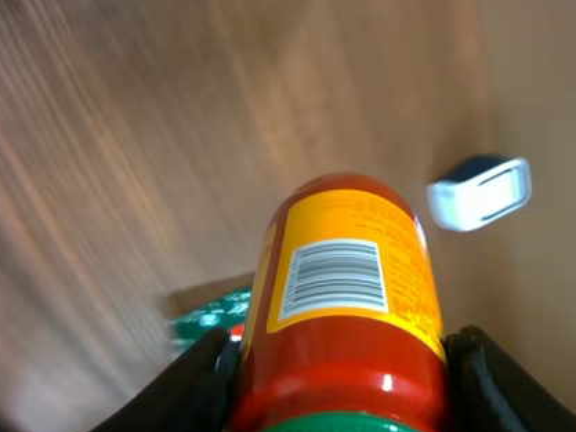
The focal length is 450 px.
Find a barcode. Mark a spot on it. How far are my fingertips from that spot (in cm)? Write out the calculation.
Where the fingertips would meet: at (340, 351), depth ≈ 9.5 cm
Barcode: at (336, 279), depth ≈ 9.1 cm
Forward = object depth - fingertip depth = 9.1 - 9.5 = -0.4 cm
Right of the fingertips ≈ -0.1 cm
Down from the fingertips ≈ -1.6 cm
Distance = sqrt(forward^2 + right^2 + down^2) = sqrt((-0.4)^2 + (-0.1)^2 + (-1.6)^2) = 1.7 cm
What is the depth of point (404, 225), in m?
0.116
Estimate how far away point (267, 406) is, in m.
0.074
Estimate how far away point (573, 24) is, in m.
0.556
